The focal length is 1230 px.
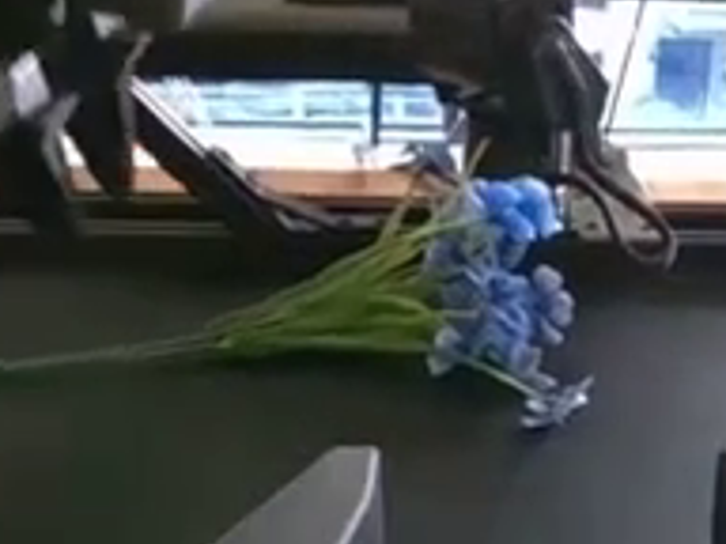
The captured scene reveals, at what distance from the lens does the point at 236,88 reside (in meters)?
1.048

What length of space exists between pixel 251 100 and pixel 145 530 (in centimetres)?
65.5

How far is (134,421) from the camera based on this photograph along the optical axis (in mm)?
513

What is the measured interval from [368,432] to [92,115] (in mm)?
174

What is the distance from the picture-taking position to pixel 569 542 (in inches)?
16.93

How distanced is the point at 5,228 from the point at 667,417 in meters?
0.367

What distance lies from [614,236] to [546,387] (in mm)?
158

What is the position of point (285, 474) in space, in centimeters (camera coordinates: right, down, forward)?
(-2.9, 7.8, 47.4)

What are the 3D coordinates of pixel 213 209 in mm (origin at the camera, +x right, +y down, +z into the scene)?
(-79, -33, 673)

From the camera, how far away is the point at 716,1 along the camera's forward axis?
3.359ft

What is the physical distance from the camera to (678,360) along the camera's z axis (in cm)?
56.3

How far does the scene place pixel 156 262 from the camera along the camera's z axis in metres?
0.669

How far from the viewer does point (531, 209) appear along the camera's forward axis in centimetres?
56.3

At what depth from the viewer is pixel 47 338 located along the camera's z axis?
1.919ft

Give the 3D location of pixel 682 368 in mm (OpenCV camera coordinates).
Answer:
(147, 44, 555)

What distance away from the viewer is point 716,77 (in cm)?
313.3

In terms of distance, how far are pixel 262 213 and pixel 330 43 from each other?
14.97 inches

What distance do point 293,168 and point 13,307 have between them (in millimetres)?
212
